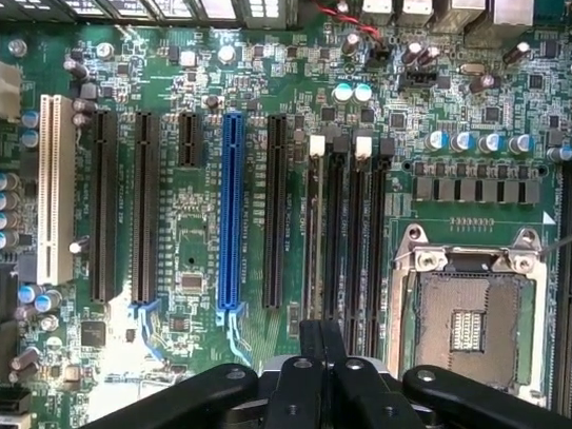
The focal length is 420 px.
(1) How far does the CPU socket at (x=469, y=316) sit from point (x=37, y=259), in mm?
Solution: Approximately 209 millimeters
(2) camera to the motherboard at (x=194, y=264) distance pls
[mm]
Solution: Approximately 202 millimeters
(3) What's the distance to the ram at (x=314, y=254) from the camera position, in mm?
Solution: Approximately 200 millimeters
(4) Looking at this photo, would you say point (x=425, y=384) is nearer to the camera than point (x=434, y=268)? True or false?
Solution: True
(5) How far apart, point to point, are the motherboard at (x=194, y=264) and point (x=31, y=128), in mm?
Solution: Approximately 99 millimeters
